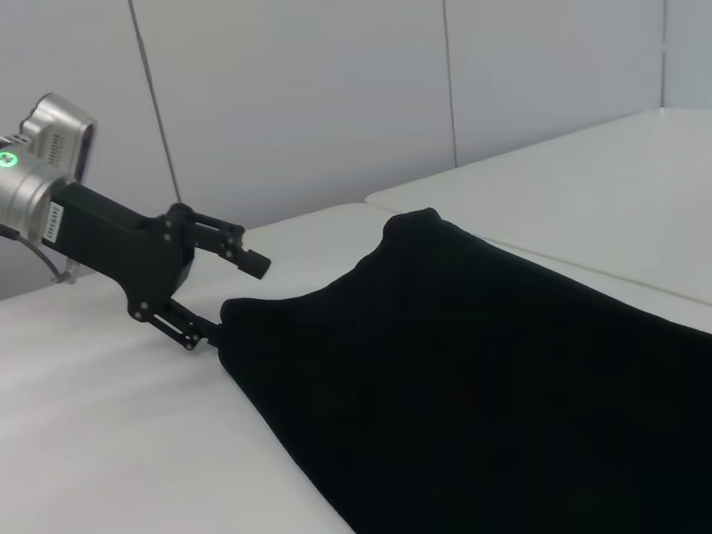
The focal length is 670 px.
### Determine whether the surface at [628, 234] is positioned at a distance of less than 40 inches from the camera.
Yes.

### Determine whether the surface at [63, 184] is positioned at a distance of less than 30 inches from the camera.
Yes.

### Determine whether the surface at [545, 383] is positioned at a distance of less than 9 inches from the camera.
No.

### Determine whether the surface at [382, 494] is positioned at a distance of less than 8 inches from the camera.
No.

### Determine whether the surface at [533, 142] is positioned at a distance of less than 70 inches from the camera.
Yes.

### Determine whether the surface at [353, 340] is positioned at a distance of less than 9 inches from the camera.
No.

